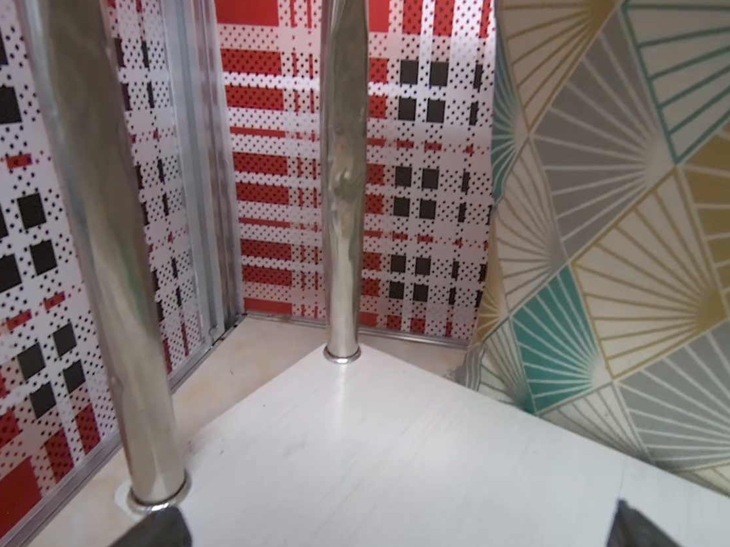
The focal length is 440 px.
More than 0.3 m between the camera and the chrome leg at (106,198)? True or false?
false
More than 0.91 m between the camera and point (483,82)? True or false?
false
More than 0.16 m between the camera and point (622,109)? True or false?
true
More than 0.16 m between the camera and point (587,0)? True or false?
true
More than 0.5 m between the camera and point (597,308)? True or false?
false
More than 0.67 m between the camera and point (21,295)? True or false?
false
